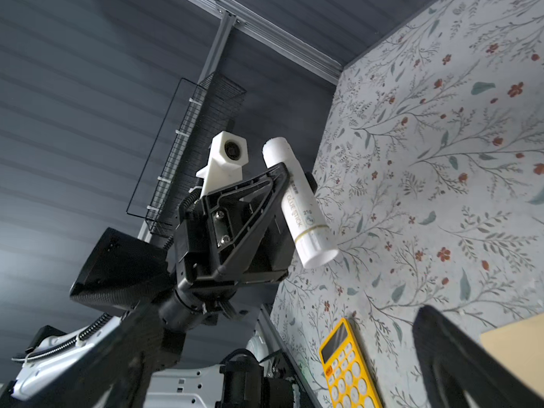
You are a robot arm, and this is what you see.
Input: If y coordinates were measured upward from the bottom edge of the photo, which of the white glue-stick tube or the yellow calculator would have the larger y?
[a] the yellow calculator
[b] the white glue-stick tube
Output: [b] the white glue-stick tube
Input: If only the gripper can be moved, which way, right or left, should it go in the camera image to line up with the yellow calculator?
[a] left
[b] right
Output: [b] right
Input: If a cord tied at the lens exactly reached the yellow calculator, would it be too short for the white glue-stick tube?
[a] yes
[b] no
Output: [b] no
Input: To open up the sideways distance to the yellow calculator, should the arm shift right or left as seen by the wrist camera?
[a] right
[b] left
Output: [b] left
